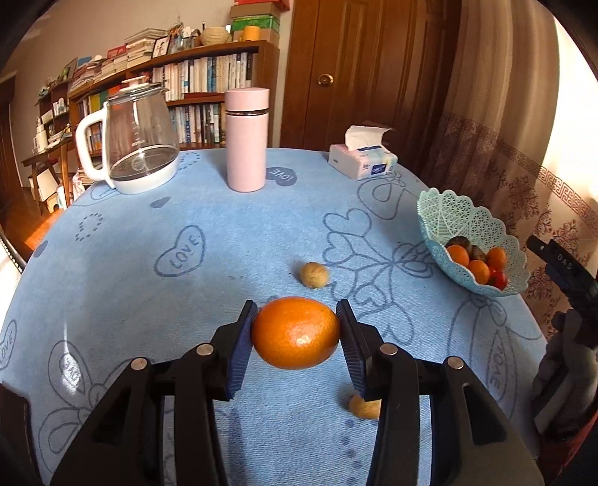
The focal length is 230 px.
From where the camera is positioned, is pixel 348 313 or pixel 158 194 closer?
pixel 348 313

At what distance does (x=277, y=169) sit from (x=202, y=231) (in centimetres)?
21.7

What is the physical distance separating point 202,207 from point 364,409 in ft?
1.006

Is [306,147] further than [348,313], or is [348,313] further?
[306,147]

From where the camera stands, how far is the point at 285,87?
96.9 centimetres

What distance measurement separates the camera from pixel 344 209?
337 millimetres

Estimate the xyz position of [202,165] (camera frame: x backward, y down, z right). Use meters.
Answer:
(-0.413, -0.163, -0.189)

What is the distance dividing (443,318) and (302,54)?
121.2cm

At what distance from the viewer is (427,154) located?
1.048 metres

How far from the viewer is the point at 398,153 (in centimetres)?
108.7

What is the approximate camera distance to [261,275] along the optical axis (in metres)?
0.235

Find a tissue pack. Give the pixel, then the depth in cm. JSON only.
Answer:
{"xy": [364, 160], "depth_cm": 40.5}

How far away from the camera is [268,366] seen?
0.539ft

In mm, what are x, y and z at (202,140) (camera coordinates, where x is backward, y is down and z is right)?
(-1050, -562, -499)

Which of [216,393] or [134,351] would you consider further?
[134,351]

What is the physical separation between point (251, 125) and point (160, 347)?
0.952 ft

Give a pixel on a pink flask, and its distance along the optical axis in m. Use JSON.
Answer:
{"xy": [246, 140], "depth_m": 0.301}

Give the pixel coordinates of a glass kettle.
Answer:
(136, 149)

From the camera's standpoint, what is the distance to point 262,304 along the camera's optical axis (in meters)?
0.208

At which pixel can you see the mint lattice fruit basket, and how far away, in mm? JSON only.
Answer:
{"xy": [441, 209], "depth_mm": 329}

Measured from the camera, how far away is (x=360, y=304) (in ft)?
0.716
